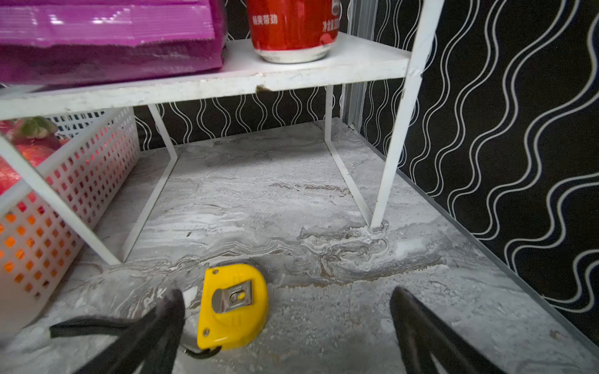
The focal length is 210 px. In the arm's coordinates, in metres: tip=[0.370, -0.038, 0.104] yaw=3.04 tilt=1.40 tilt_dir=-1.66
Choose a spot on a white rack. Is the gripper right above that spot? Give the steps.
White rack: pixel (227, 81)
Spot straight below the gripper: (294, 369)
Gap right in the image ≈ -0.034 m
Gap up in the image ≈ 0.099 m
Image right, in the arm's axes = (cos(yaw), sin(yaw)) = (cos(3.04), sin(3.04)) = (-0.995, 0.101)
Image up, in the arm's axes = (-sin(yaw), cos(yaw)) = (-0.101, -0.995)
Move = gap right × image right + gap up × image up = -0.034 × (-0.995, 0.101) + 0.099 × (-0.101, -0.995) = (0.024, -0.102) m
Target = tip + move = (0.370, -0.038) + (0.024, -0.102) = (0.394, -0.140) m
Distance to move = √(0.024² + (-0.102)²) = 0.105 m
Lined up (within 0.02 m)? 0.105 ≥ 0.02, so no
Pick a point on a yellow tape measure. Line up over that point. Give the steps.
Yellow tape measure: pixel (231, 308)
Spot straight below the gripper: (294, 369)
Gap right in the image ≈ -0.047 m
Gap up in the image ≈ 0.031 m
Image right, in the arm's axes = (cos(yaw), sin(yaw)) = (cos(3.04), sin(3.04)) = (-0.995, 0.101)
Image up, in the arm's axes = (-sin(yaw), cos(yaw)) = (-0.101, -0.995)
Move = gap right × image right + gap up × image up = -0.047 × (-0.995, 0.101) + 0.031 × (-0.101, -0.995) = (0.044, -0.036) m
Target = tip + move = (0.370, -0.038) + (0.044, -0.036) = (0.414, -0.074) m
Distance to move = √(0.044² + (-0.036)²) = 0.057 m
Lined up to begin with (within 0.02 m)? 0.057 ≥ 0.02, so no
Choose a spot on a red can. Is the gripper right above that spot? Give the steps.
Red can: pixel (292, 29)
Spot straight below the gripper: (294, 369)
Gap right in the image ≈ 0.009 m
Gap up in the image ≈ 0.117 m
Image right, in the arm's axes = (cos(yaw), sin(yaw)) = (cos(3.04), sin(3.04)) = (-0.995, 0.101)
Image up, in the arm's axes = (-sin(yaw), cos(yaw)) = (-0.101, -0.995)
Move = gap right × image right + gap up × image up = 0.009 × (-0.995, 0.101) + 0.117 × (-0.101, -0.995) = (-0.021, -0.116) m
Target = tip + move = (0.370, -0.038) + (-0.021, -0.116) = (0.349, -0.154) m
Distance to move = √((-0.021)² + (-0.116)²) = 0.118 m
Lined up (within 0.02 m)? 0.118 ≥ 0.02, so no
